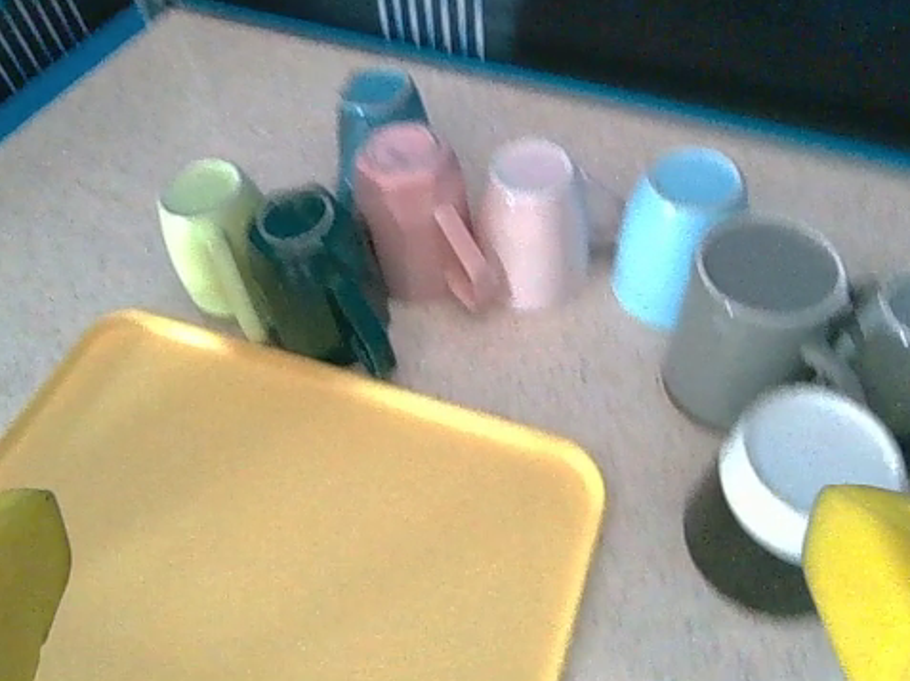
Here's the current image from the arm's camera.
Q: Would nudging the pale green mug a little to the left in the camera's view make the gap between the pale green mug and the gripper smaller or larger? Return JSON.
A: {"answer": "larger"}
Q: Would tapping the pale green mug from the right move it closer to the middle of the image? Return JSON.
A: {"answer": "no"}
